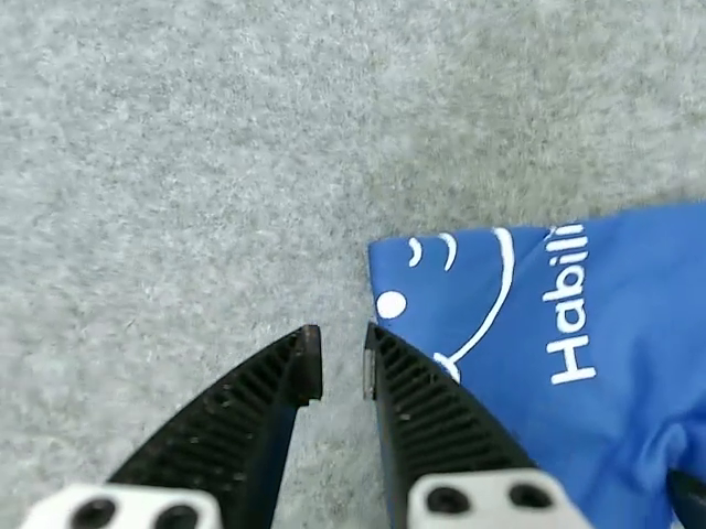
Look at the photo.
Question: What's the distance to pixel (425,326) from the camera position (inches)? Leave out the unit.
Answer: 7.5

Question: What's the distance to pixel (249,155) from the camera position (inches)? Leave out the unit.
Answer: 8.2

Question: What's the distance to pixel (152,247) from the camera position (inches)? Leave out the unit.
Answer: 8.0

Question: What's the distance to pixel (227,463) from the camera position (inches)? Leave out the unit.
Answer: 3.3

Question: What's the distance to pixel (98,166) from the camera position (inches)? Leave out the unit.
Answer: 8.0

Question: What's the distance to pixel (567,303) from the camera position (inches)? Leave out the unit.
Answer: 8.0

Question: For this image, determine the depth of pixel (21,366). (Unit: inches) Leave out the unit.
Answer: 7.8

